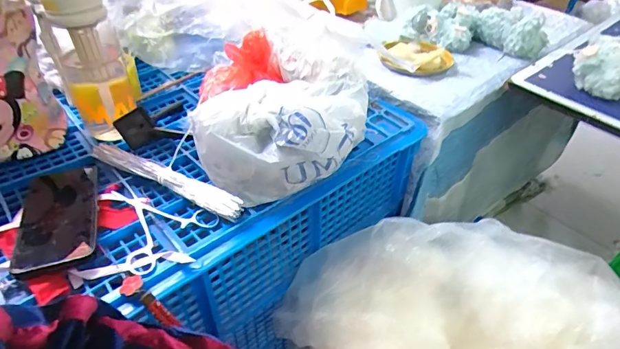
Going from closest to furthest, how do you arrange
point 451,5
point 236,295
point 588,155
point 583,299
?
1. point 236,295
2. point 583,299
3. point 451,5
4. point 588,155

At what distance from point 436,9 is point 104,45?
25.84 inches

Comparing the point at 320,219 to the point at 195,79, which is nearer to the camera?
the point at 320,219

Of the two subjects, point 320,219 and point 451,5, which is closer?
point 320,219

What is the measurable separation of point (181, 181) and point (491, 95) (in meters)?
0.555

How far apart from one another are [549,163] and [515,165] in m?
0.244

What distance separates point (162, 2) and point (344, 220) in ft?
1.409

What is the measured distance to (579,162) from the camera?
1.380 m

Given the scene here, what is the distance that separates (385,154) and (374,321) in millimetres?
232

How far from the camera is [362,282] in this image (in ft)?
1.751

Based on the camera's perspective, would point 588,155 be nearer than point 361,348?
No

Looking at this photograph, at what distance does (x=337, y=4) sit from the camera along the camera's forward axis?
971 mm

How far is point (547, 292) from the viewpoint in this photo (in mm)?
570

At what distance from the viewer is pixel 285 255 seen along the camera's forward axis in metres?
0.553

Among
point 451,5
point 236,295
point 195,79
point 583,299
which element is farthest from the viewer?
point 451,5

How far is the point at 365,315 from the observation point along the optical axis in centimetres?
53.6

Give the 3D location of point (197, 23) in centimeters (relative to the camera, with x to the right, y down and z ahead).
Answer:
(-18.2, -24.5, 65.0)

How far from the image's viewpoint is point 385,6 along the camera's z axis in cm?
90.4

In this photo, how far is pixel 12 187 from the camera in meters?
0.527

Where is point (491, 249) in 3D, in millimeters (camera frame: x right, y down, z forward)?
(259, 107, 572)

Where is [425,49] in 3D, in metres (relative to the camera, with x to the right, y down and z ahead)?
(0.235, -0.254, 0.811)

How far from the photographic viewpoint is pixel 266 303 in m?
0.570

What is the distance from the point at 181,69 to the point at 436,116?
0.472 m
